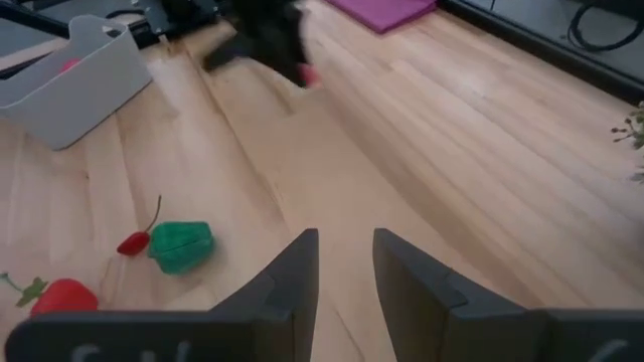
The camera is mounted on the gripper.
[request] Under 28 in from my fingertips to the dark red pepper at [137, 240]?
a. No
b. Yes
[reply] b
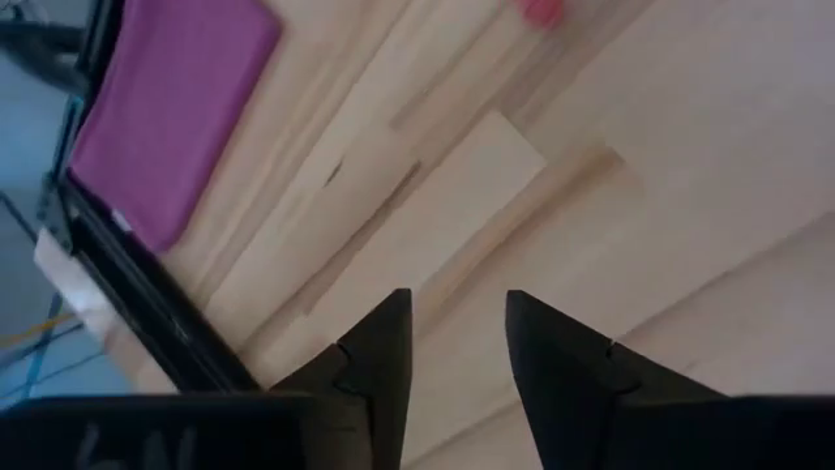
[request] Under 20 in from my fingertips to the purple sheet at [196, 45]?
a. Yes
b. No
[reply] a
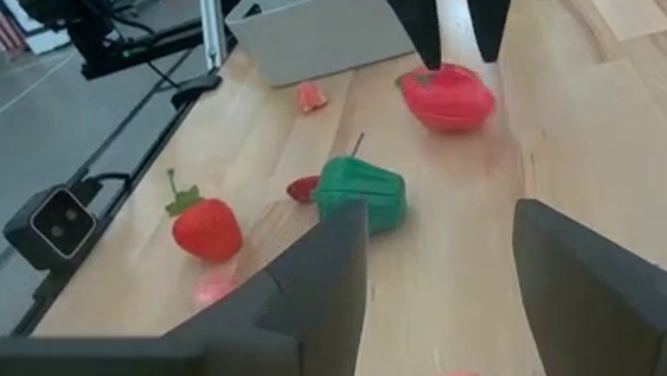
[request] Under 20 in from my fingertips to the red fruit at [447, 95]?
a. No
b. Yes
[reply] b
